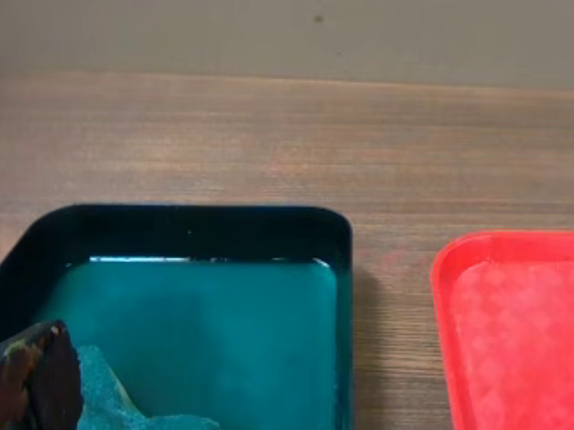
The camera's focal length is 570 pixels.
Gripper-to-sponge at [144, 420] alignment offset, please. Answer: 90 mm left / 132 mm down
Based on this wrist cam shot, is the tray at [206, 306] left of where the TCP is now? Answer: Yes
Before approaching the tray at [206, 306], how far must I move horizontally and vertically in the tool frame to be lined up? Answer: 89 mm left / 150 mm down
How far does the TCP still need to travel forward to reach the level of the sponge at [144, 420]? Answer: 90 mm
